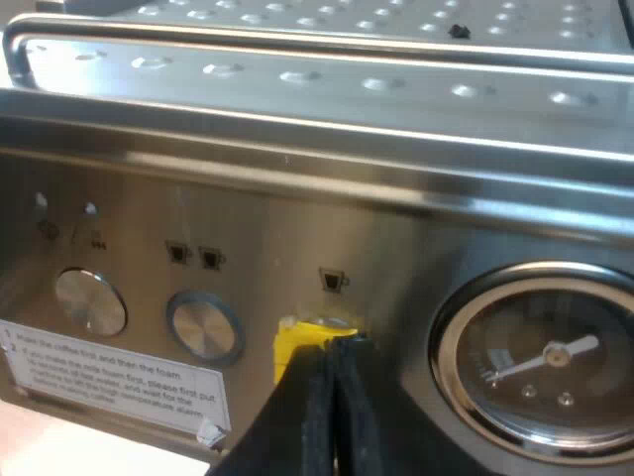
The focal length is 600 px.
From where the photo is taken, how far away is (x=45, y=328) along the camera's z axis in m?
0.168

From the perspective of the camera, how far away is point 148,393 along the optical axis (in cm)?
16.6

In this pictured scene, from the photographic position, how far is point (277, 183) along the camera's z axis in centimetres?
11.2

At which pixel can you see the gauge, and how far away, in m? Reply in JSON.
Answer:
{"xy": [540, 366], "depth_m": 0.114}

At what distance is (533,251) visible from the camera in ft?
0.334

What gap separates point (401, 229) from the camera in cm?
10.8

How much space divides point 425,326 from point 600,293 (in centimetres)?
3.2

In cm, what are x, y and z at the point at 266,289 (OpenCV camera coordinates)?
(-1.3, 0.9, 12.8)

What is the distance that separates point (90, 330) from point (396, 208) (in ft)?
0.318

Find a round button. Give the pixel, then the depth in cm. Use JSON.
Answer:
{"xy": [206, 325], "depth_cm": 14.3}

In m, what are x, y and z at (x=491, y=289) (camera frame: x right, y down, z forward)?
(0.029, 0.007, 0.107)

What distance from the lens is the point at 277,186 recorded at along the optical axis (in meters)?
0.112

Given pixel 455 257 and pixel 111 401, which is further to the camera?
pixel 111 401

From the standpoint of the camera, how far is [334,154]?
105 mm

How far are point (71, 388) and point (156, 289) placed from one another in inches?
2.31

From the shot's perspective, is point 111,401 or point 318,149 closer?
point 318,149

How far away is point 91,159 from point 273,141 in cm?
4.3

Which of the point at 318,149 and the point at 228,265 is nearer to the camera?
the point at 318,149

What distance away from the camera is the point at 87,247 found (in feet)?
0.470
